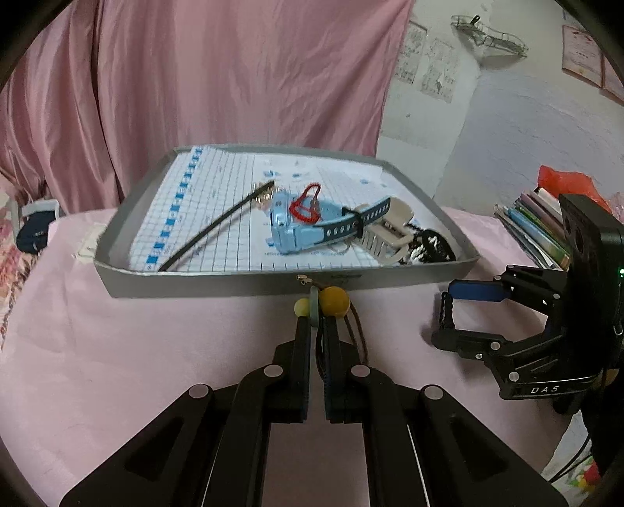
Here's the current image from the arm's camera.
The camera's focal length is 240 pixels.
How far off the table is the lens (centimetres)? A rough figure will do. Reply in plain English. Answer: The lens's height over the table is 14cm.
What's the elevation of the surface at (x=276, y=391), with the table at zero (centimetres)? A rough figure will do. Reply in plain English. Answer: The surface at (x=276, y=391) is 6cm above the table.
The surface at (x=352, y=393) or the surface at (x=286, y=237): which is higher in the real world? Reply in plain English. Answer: Of the surface at (x=352, y=393) and the surface at (x=286, y=237), the surface at (x=352, y=393) is higher.
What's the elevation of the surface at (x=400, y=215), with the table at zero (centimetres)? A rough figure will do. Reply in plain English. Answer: Relative to the table, the height of the surface at (x=400, y=215) is 4cm.
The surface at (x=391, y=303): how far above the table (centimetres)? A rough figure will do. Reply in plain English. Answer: The surface at (x=391, y=303) is 0cm above the table.
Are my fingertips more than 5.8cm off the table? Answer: No.
